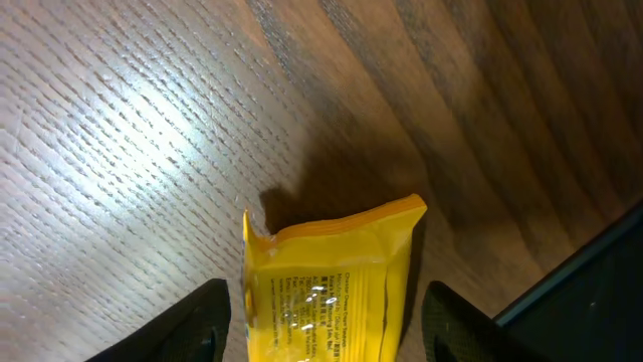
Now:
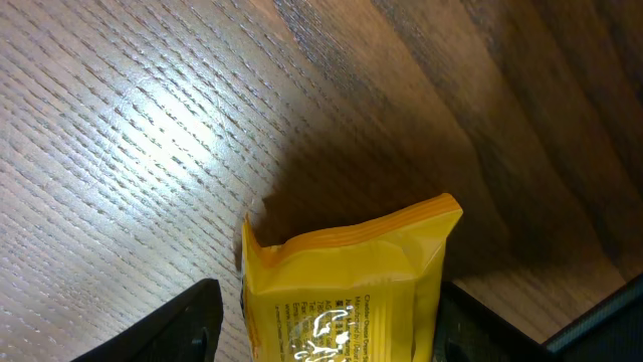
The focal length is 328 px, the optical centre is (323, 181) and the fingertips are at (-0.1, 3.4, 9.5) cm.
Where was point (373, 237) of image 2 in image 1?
[353, 228]
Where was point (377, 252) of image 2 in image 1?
[356, 240]
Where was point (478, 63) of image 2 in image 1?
[426, 92]
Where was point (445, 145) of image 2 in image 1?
[400, 156]
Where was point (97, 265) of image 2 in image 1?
[89, 253]
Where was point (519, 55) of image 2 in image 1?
[459, 88]
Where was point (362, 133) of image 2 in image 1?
[332, 144]
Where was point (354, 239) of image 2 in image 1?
[338, 230]
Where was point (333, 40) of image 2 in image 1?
[310, 67]
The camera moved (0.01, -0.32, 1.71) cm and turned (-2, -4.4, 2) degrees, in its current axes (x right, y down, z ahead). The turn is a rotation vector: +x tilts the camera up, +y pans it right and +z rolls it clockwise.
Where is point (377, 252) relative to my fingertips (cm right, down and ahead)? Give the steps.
In image 1: (356, 240)
Lens distortion: small
Without the rotation = (356, 240) rotated by (2, 4.4, -2) degrees = (383, 227)
Shift in y = 227 - 252 = -25 px
Pixels from centre = 227 - 181 = 46 px
Depth = (focal length * move down - pixels from centre * move ahead) / shift = (328 * (-0.32) - 46 * 1.71) / (-25) = (-104.96 - 78.66) / (-25) = -183.62 / (-25) = 7.3 cm
Right of the camera = (x - centre x) * depth / focal length = (377 - 323) * 7.3 / 328 = 1.2 cm
Down from the camera = (y - centre y) * depth / focal length = (252 - 181) * 7.3 / 328 = 1.6 cm
From the fingertips = (right, down, depth) - fingertips = (1.2, 1.6, 7.3) - (-0.1, 3.4, 9.5) = (1.3, -1.8, -2.2) cm
Would closing now pinch that exact spot? no
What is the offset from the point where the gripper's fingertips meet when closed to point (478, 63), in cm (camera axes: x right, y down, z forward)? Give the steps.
In image 1: (426, 92)
Lens distortion: small
Without the rotation = (426, 92) rotated by (2, 4.4, -2) degrees = (452, 73)
Shift in x = 452 - 478 = -26 px
Pixels from centre = 452 - 323 = 129 px
Depth = (focal length * move right - pixels from centre * move ahead) / shift = (328 * 0.01 - 129 * 1.71) / (-26) = (3.28 - 220.59) / (-26) = -217.31 / (-26) = 8.4 cm
Right of the camera = (x - centre x) * depth / focal length = (478 - 323) * 8.4 / 328 = 4.0 cm
Down from the camera = (y - centre y) * depth / focal length = (63 - 181) * 8.4 / 328 = -3.0 cm
From the fingertips = (right, down, depth) - fingertips = (4.0, -3.0, 8.4) - (-0.1, 3.4, 9.5) = (4.1, -6.4, -1.1) cm
Would closing now pinch that exact spot? no
